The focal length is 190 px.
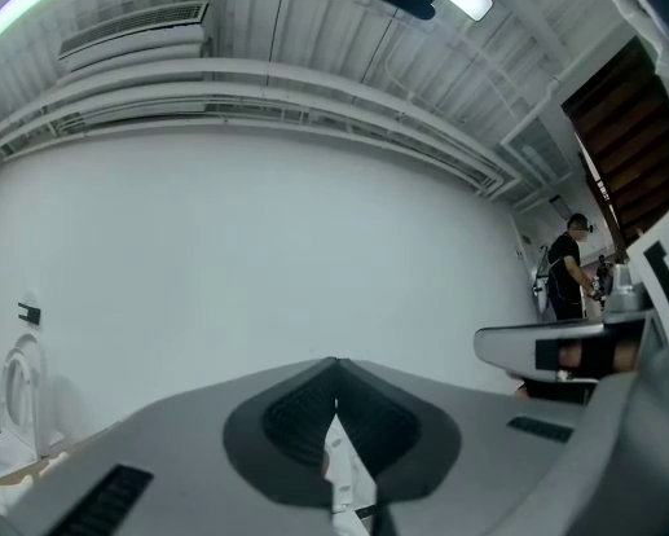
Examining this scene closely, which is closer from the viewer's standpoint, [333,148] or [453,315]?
[453,315]

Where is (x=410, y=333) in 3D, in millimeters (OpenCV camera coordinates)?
(445, 382, 1067)

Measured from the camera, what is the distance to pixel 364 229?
48.07 inches

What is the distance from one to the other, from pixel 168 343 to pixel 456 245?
1995 mm

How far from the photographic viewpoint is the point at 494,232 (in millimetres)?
1832

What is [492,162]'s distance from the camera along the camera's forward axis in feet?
5.22

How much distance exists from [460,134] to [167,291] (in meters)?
2.28

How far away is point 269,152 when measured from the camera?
1.22m

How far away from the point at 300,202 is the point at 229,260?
0.54 m

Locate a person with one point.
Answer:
(567, 279)

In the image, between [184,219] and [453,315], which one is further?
[453,315]

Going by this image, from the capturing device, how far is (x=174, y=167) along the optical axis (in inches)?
37.63

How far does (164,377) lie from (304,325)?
69.0 cm

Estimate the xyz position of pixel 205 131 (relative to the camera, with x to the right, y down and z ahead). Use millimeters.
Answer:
(-968, -1025, 1119)

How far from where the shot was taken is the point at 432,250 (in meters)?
1.36

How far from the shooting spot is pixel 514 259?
5.951 ft

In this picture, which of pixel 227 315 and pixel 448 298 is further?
pixel 448 298

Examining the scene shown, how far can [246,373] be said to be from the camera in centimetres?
75.2
